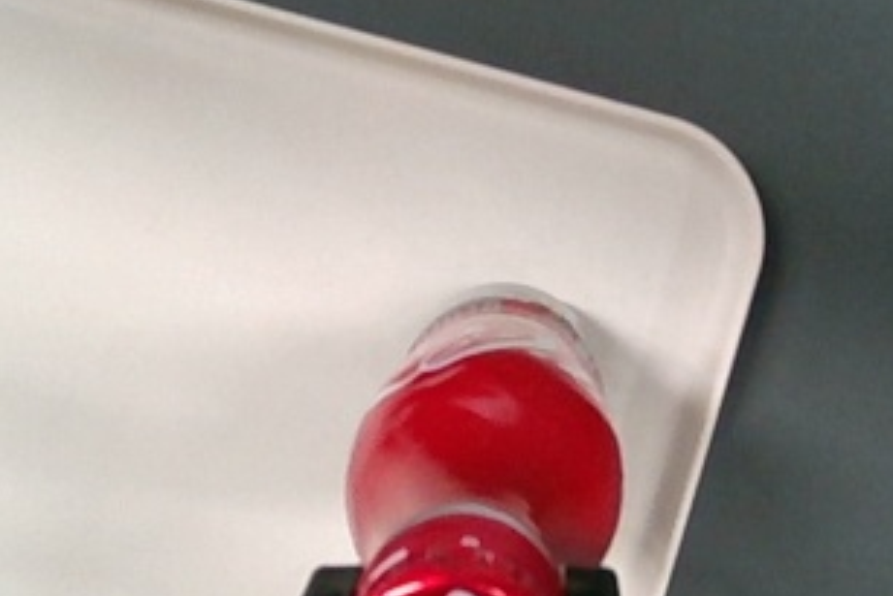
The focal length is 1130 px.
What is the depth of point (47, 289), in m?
0.34
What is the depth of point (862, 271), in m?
0.32
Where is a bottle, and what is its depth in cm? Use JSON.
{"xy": [478, 548], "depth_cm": 13.2}
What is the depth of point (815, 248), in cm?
32.0
